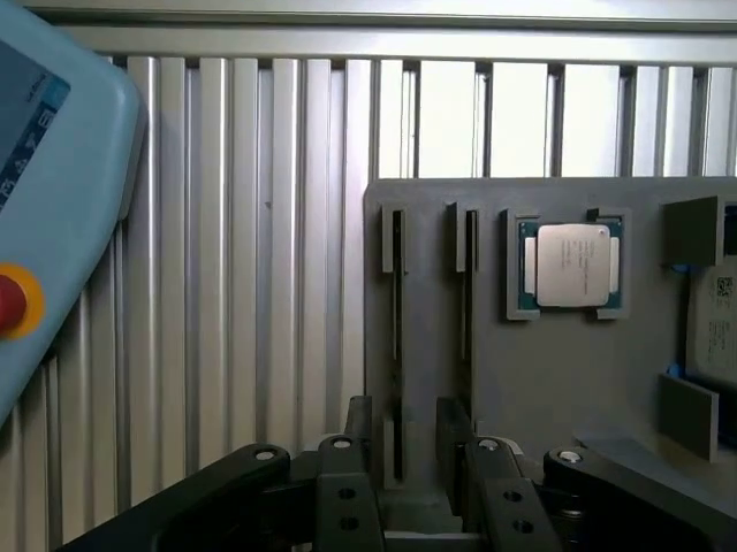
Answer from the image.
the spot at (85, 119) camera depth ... 9 inches
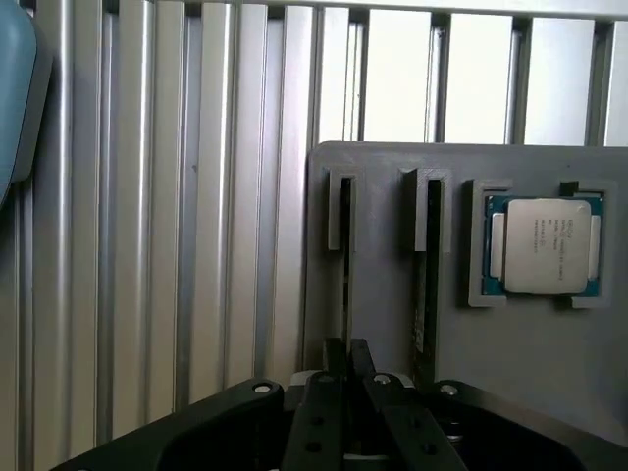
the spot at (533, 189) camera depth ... 7 inches
